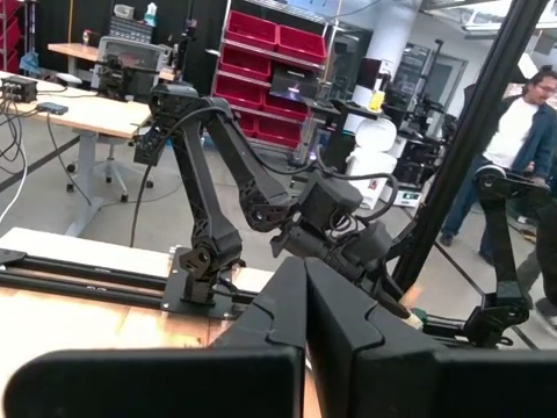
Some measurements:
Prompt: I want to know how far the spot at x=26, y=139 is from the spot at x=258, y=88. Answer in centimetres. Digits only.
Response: 226

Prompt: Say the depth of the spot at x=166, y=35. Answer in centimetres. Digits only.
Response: 382

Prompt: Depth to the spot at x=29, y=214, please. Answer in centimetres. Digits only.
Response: 229

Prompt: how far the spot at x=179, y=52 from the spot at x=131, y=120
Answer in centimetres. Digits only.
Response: 195

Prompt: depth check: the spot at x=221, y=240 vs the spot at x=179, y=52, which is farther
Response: spot at x=179, y=52

